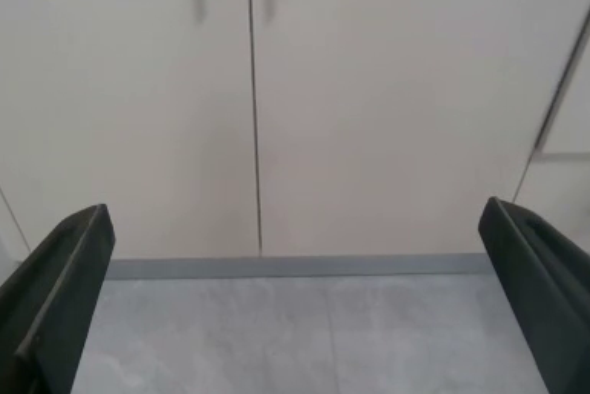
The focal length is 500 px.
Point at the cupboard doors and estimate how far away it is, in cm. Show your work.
Pixel: (388, 97)
Edges: (256, 107), (546, 107)
Size in pixels = 546 − 256 = 290 px
True size ≈ 40.8 cm
Distance = focal length × true size ÷ size in pixels = 500 × 40.8 ÷ 290 = 70.3 cm
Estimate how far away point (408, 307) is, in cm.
94.8
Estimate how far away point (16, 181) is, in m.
0.780
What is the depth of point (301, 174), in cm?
78.0
